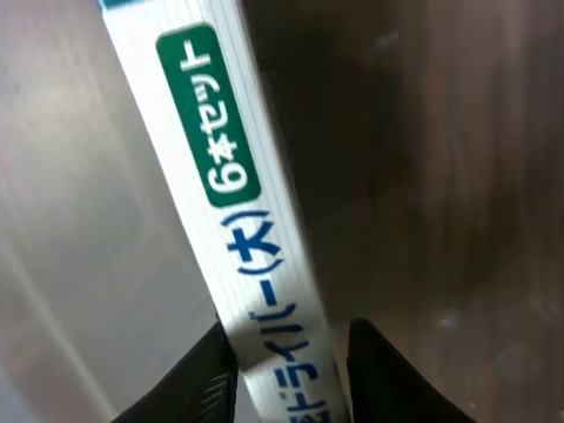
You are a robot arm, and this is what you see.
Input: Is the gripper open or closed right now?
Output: It is open, with its two black fingers apart on either side of the long object.
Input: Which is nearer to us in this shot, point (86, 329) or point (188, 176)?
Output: Point (188, 176)
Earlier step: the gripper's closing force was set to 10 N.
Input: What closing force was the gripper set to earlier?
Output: The closing force was set to 10 N.
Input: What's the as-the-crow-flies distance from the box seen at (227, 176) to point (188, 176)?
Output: 0.007 m
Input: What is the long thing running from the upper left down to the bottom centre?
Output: It looks like a long, narrow white box with Japanese writing on it.
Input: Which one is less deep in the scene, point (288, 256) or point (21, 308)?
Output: Point (288, 256)
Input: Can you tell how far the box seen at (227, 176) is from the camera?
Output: 0.073 m
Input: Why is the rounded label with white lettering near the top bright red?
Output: That label is actually dark green, not red.
